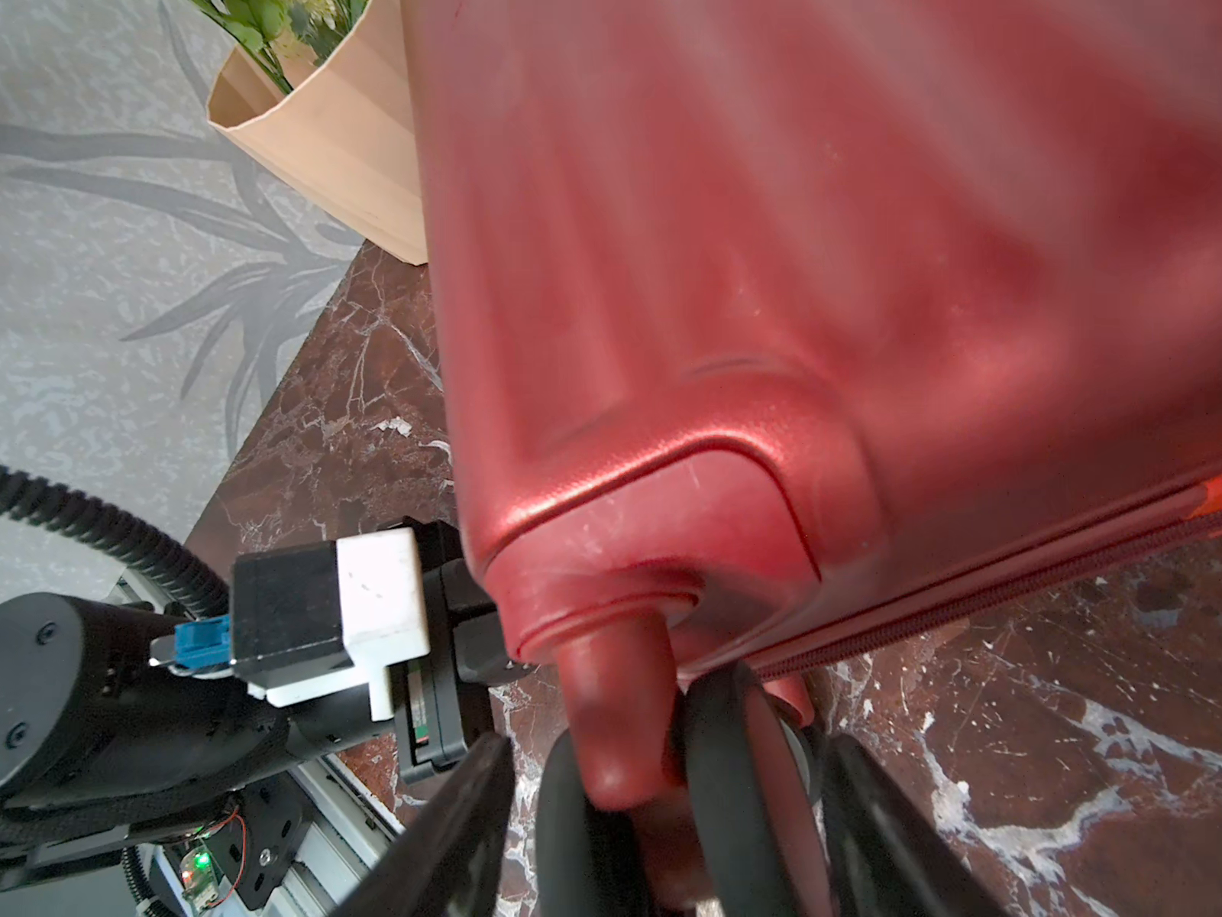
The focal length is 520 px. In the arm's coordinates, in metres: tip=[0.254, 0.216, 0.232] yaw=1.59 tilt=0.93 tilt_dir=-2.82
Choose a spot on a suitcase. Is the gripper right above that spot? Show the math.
Suitcase: at (926, 303)
Spot straight below the gripper: (666, 756)
Offset right in the picture: about 0.054 m
Offset up in the picture: about 0.067 m
Picture right, in the arm's axes = (cos(yaw), sin(yaw)) = (cos(1.59), sin(1.59)) = (-0.019, 1.000)
Picture up, in the arm's axes = (-sin(yaw), cos(yaw)) = (-1.000, -0.019)
Move = offset right * picture right + offset up * picture up = 0.054 * (-0.019, 1.000) + 0.067 * (-1.000, -0.019) = (-0.068, 0.053) m
Goal = tip + move = (0.254, 0.216) + (-0.068, 0.053) = (0.186, 0.269) m
Distance to move = sqrt((-0.068)^2 + 0.053^2) = 0.086 m
Lined up (within 0.02 m)? 0.086 >= 0.02, so no
